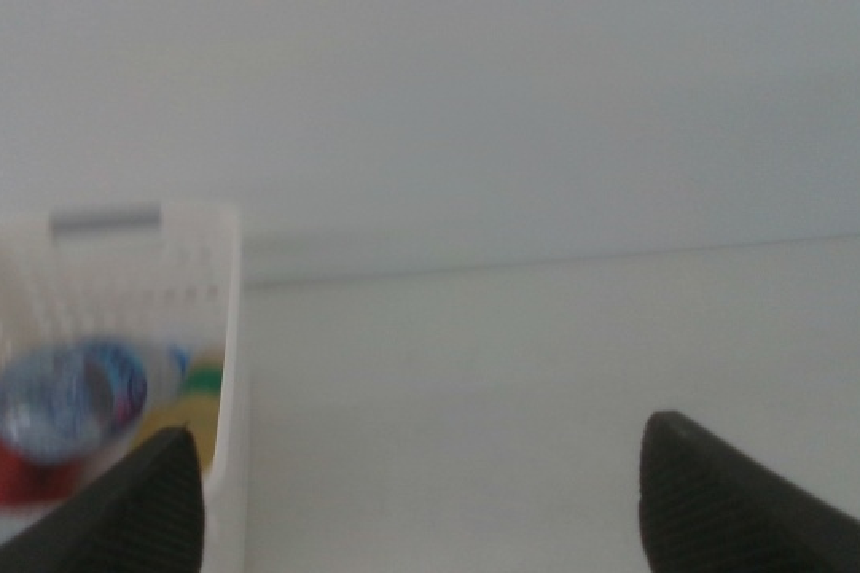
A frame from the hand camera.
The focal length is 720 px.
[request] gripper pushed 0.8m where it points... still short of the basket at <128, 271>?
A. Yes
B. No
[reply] B.
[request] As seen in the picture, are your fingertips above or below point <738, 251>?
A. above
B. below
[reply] B.
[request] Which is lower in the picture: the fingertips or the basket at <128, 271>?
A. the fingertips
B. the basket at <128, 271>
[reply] A.
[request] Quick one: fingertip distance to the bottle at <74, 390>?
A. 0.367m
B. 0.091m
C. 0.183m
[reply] A.
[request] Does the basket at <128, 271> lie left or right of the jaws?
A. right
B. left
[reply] B.
